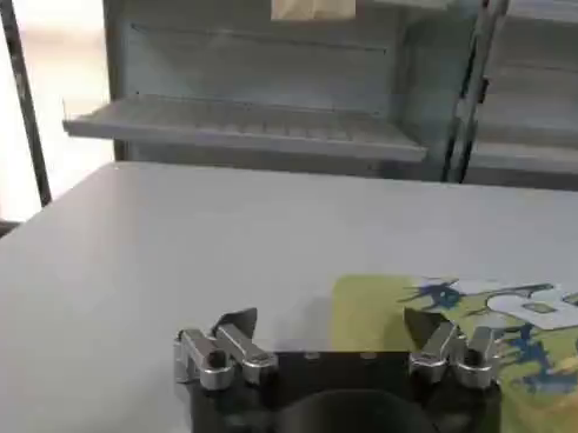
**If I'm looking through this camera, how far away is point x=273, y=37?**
around 48.2 inches

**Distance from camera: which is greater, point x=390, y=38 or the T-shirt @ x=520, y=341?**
point x=390, y=38

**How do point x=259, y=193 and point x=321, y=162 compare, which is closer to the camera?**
point x=259, y=193

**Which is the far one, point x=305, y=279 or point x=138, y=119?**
point x=138, y=119

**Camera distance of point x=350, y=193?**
around 18.6 inches

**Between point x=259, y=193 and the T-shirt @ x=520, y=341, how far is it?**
around 12.3 inches

